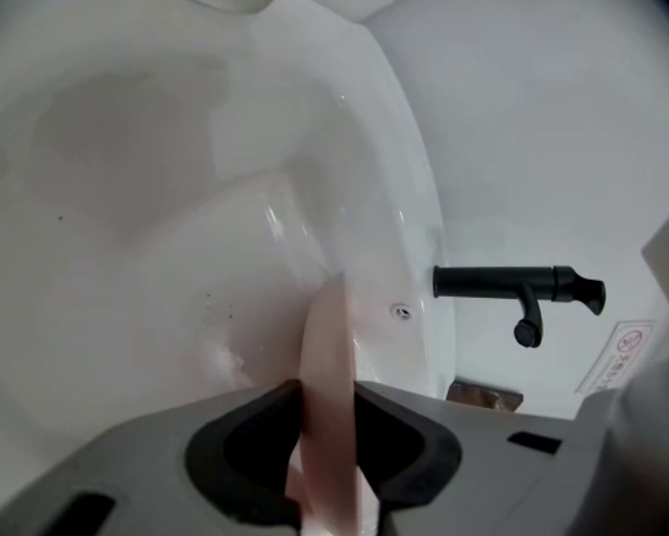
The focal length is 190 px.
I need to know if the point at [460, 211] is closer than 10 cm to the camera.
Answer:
No.
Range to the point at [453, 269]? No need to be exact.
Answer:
The camera is 24 cm from the point at [453, 269].
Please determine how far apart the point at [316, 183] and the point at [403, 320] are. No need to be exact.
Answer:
20 cm or so.
